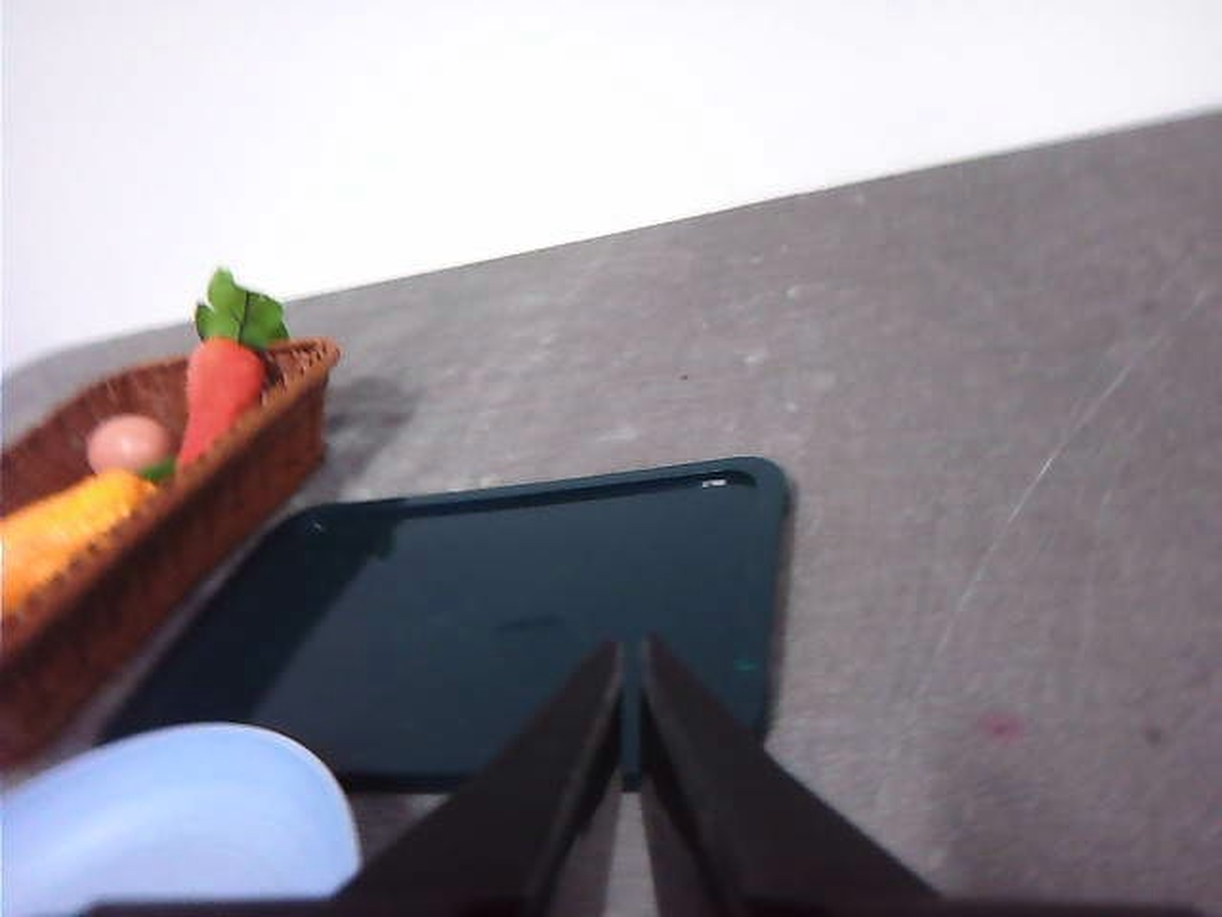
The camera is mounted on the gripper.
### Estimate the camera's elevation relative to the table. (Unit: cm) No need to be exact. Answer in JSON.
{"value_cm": 21}

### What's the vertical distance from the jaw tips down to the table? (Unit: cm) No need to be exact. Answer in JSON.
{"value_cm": 13}

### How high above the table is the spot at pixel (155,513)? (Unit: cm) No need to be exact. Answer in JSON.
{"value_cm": 6}

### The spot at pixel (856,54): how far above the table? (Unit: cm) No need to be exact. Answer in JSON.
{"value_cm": 9}

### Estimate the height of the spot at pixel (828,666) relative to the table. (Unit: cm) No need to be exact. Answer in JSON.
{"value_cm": 0}

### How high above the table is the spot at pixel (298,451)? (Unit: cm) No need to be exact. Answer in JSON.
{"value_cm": 2}

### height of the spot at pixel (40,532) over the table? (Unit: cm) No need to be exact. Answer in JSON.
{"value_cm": 5}

